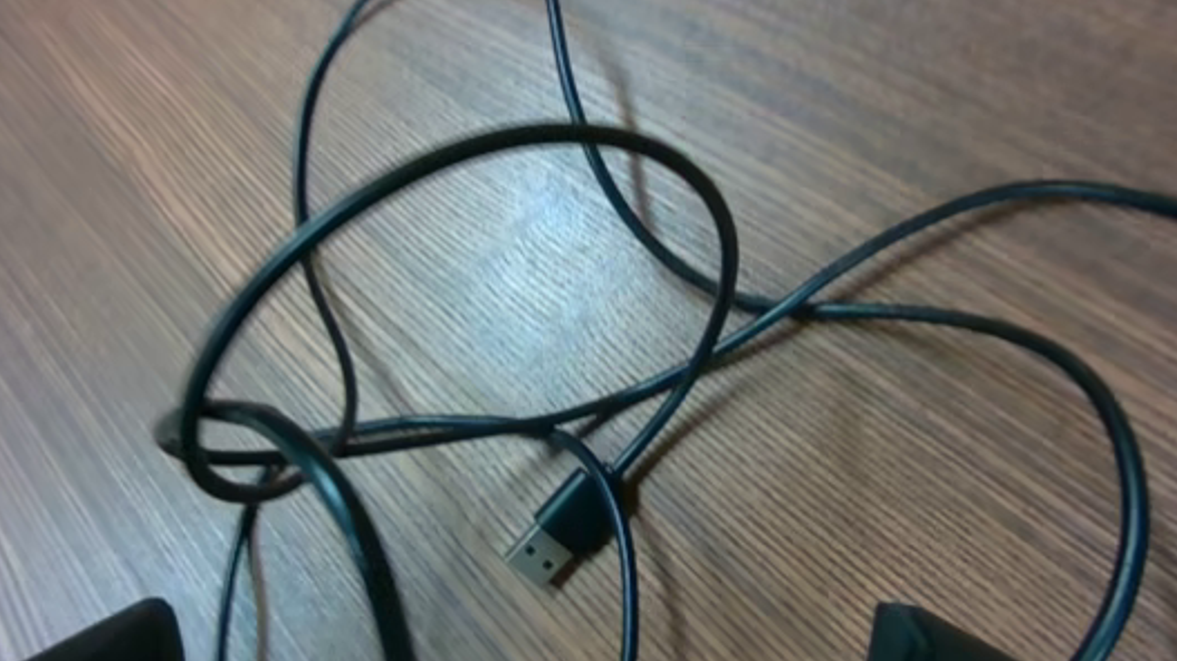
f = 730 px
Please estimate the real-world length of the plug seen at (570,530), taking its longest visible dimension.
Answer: Based on the photo, the length of the plug seen at (570,530) is estimated at 2.9 cm.
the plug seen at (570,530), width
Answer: The estimated width of the plug seen at (570,530) is 1.5 cm.
